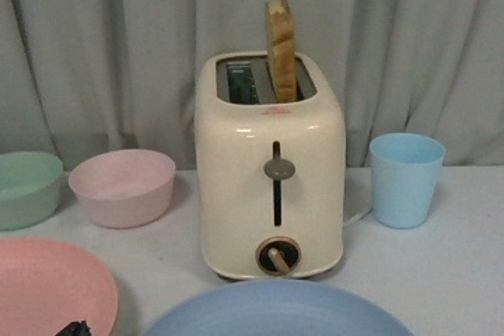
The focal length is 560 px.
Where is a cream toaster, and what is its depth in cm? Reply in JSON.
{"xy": [270, 157], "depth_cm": 44.6}
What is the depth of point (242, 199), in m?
0.465
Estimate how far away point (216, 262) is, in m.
0.506
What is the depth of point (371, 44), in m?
0.622
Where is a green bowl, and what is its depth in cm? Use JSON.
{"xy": [13, 179], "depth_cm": 67.1}
